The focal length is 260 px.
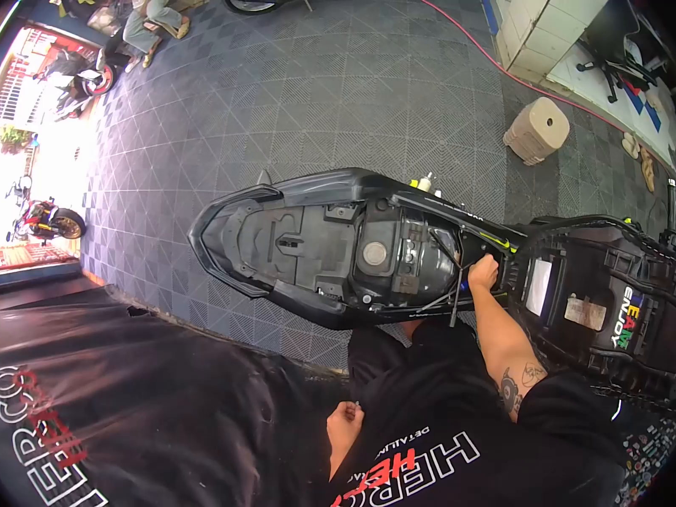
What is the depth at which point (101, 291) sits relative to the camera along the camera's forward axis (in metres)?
1.692

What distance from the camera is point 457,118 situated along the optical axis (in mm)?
1188

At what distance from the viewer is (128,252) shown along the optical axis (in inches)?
69.89

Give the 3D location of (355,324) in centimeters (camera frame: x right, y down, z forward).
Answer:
(5.1, 20.0, 71.6)

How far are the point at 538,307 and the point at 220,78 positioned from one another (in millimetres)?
2168

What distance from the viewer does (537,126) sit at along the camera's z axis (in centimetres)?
79.9

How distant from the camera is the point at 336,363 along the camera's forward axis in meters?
1.505

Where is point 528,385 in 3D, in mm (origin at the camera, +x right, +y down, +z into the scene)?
(242, 166, 230)

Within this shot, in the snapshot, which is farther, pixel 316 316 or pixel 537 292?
pixel 316 316

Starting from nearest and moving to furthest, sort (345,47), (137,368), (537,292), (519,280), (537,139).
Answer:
(537,292), (519,280), (537,139), (137,368), (345,47)

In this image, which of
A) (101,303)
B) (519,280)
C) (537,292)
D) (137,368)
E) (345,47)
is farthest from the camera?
(101,303)

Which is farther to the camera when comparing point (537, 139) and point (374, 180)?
point (537, 139)

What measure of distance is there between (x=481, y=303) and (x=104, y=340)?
1.967 metres

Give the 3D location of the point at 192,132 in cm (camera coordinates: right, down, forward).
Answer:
(-104.8, -88.3, 151.9)

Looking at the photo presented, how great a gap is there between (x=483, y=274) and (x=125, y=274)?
2.630 meters

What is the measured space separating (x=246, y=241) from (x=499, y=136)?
139.7 cm

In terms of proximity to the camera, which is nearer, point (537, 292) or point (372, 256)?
point (537, 292)

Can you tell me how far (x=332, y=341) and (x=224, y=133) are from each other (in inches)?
59.84

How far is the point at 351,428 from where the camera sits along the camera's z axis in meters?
0.470

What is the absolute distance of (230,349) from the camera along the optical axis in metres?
1.469

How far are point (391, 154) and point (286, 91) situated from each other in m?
0.787

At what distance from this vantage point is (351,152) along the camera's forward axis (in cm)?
133.1

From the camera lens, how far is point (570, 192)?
1015 millimetres
